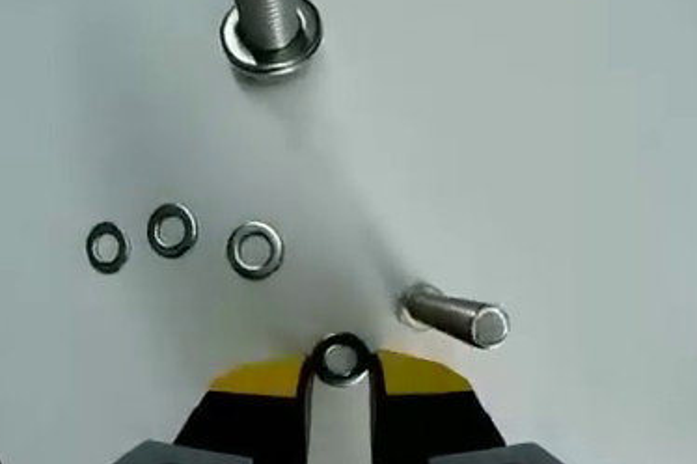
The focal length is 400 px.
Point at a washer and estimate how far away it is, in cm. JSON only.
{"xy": [254, 230], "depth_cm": 13.2}
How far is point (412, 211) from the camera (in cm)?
13.5
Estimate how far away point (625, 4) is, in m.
0.166
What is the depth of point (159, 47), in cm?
14.9
